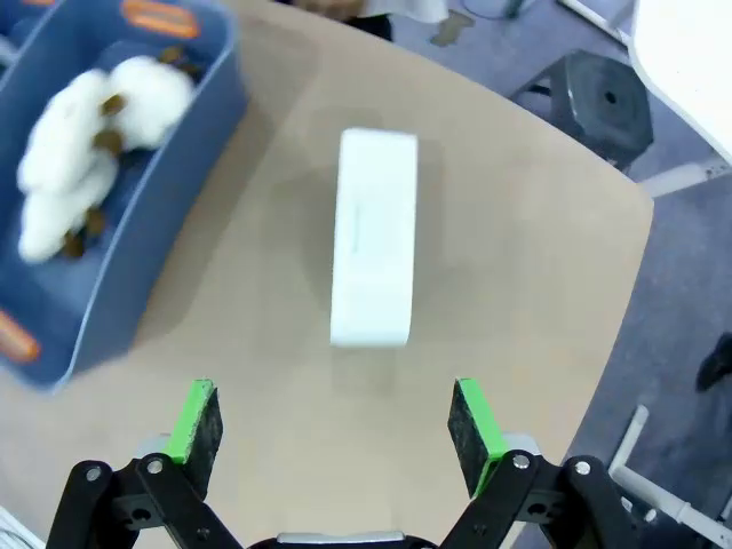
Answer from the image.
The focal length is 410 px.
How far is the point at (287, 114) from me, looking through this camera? ~0.32 meters
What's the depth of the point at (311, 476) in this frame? ~0.30 meters
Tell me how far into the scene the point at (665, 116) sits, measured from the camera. ~1.28 meters
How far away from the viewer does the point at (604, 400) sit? ~1.24 meters
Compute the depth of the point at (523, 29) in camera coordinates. ~1.28 meters
